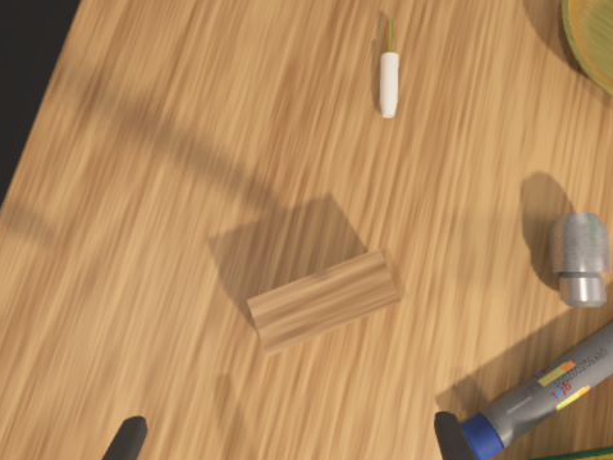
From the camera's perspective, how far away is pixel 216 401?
0.20m

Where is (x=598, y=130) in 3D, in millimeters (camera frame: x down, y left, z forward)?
(-47, -138, 223)

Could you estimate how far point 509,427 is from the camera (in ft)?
0.62

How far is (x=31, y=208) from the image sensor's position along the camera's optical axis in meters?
0.20

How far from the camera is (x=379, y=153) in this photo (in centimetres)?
21.6

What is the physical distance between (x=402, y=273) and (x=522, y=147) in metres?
0.08

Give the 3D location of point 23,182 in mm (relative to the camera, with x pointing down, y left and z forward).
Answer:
(-20, 119, 206)

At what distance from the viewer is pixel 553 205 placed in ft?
0.71

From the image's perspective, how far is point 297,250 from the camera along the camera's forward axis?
8.22 inches

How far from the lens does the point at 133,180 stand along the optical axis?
0.685 ft

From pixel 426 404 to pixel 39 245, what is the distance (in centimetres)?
17.4

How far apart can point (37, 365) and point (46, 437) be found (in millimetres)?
27

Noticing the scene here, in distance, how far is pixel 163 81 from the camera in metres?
0.21

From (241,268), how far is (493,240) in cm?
11.2
